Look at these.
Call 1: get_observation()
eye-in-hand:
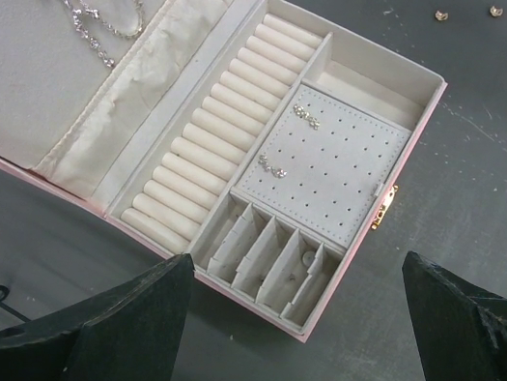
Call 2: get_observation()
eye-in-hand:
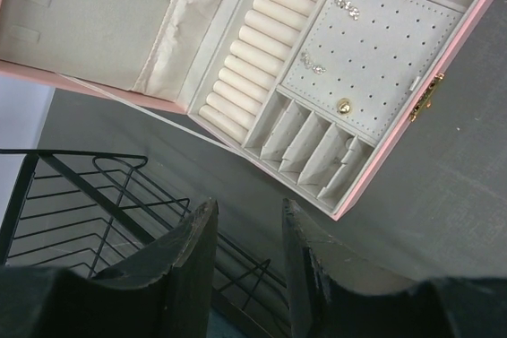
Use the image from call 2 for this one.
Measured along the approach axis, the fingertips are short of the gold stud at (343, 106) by 0.129 m.
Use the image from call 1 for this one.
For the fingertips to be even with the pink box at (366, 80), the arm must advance 0.230 m.
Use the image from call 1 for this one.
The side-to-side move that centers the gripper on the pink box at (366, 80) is 0.062 m right.
